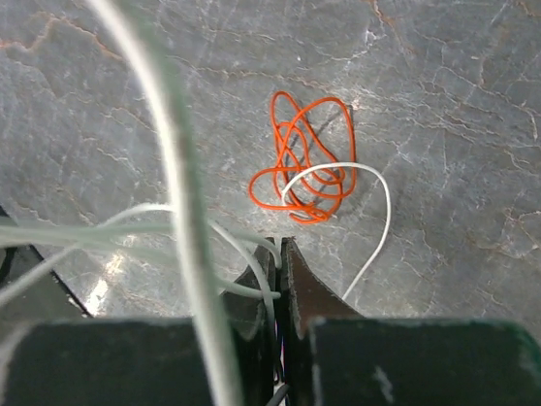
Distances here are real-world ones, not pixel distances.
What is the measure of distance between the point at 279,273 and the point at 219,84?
0.155m

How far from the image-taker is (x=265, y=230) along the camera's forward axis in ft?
0.748

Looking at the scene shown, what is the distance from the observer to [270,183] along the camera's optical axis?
0.222m

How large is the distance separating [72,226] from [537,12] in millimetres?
326

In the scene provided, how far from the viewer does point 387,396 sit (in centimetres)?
3.0

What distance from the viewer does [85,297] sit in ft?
1.012

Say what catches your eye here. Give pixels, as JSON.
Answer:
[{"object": "orange cable", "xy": [304, 157]}]

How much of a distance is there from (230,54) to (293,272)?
16.2 centimetres

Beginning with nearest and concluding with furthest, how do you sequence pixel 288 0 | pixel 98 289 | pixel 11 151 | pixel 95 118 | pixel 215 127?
pixel 288 0, pixel 215 127, pixel 95 118, pixel 98 289, pixel 11 151

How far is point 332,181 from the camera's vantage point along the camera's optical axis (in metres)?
0.205

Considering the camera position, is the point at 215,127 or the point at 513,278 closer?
the point at 513,278

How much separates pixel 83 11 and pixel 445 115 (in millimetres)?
256

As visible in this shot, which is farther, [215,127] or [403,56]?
[215,127]

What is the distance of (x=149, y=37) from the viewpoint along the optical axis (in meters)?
0.248

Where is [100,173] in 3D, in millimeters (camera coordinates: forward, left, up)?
(284, 126, 22)

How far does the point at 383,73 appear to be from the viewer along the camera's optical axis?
18.7 cm

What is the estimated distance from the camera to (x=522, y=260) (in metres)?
0.170

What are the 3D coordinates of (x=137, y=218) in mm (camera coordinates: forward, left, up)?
(275, 96, -11)
